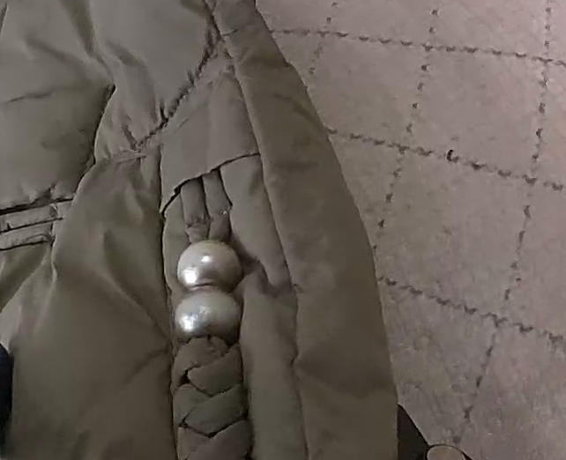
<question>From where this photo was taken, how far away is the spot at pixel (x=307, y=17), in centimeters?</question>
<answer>About 17.2 cm.</answer>
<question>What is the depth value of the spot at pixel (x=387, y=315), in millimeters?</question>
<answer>About 130 mm.</answer>
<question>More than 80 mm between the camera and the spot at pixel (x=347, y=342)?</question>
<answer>Yep.</answer>
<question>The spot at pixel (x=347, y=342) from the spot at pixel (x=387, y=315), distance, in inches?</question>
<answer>About 1.4 in.</answer>
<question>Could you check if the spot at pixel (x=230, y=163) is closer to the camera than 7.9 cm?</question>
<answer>Nope.</answer>
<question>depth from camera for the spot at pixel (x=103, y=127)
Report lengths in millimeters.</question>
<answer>About 151 mm.</answer>
